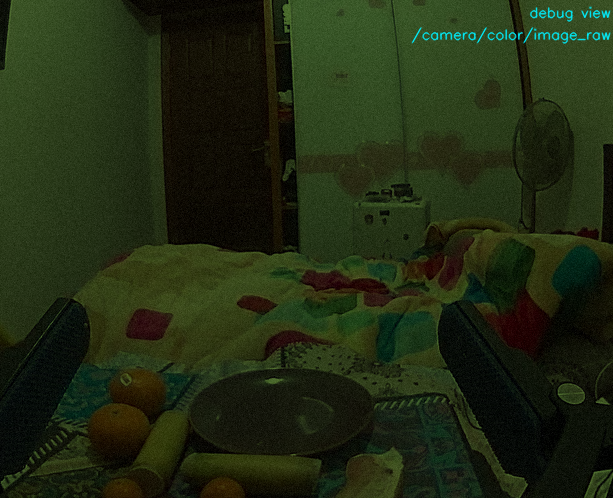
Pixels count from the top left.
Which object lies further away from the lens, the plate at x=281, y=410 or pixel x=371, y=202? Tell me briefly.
That's pixel x=371, y=202.
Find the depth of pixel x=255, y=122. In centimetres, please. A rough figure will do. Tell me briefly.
Looks like 285 centimeters.
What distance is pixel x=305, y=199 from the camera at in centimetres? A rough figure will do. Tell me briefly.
The depth is 236 centimeters.
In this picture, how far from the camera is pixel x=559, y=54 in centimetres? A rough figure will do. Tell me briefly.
171 centimeters or so.
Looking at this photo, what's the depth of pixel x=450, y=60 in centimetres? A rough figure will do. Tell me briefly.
I'd say 213 centimeters.
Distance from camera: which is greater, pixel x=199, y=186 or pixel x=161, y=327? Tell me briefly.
Pixel x=199, y=186 sits farther back.
